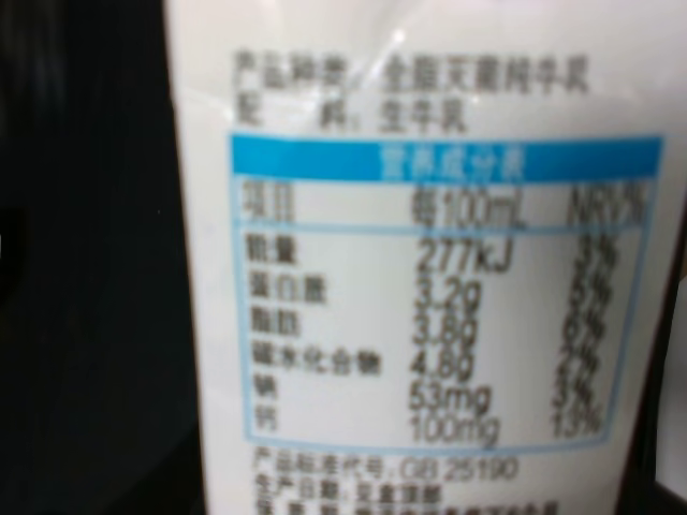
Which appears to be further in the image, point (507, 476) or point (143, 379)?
point (143, 379)

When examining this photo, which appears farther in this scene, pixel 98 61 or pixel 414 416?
pixel 98 61

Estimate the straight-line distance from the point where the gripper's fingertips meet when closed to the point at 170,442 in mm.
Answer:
278

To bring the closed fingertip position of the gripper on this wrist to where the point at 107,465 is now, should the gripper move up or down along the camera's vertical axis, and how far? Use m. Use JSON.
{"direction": "down", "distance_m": 0.083}

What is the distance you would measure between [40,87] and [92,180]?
0.05m

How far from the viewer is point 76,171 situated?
35.8 centimetres

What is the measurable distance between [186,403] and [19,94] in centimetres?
18.9

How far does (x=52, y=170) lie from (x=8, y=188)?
0.106ft

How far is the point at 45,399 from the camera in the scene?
0.38 metres

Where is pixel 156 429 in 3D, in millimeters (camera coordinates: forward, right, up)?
(373, -110, -96)

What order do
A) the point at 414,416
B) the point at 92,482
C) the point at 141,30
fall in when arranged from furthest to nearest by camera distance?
the point at 92,482
the point at 141,30
the point at 414,416

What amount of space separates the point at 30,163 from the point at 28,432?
0.15 metres

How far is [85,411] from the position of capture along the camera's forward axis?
0.38 meters

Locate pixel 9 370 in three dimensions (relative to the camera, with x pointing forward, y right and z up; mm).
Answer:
(392, -203, -65)

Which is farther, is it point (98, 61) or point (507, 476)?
point (98, 61)

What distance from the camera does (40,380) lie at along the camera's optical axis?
15.29 inches

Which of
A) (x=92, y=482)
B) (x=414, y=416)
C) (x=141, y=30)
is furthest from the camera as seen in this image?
(x=92, y=482)

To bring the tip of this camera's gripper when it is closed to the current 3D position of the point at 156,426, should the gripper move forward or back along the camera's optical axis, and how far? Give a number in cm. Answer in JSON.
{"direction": "forward", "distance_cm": 25.0}

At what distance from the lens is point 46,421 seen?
378 mm

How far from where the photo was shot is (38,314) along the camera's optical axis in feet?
1.31

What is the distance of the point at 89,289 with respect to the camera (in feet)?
1.28

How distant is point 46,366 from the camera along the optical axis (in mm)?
391

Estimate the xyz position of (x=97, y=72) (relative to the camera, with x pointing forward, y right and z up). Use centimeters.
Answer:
(33.0, -12.7, 9.5)

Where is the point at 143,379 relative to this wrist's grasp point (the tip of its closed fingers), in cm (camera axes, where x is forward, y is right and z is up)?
(26.1, -12.4, -3.9)

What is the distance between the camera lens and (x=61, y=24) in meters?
0.33

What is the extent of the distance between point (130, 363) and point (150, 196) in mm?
103
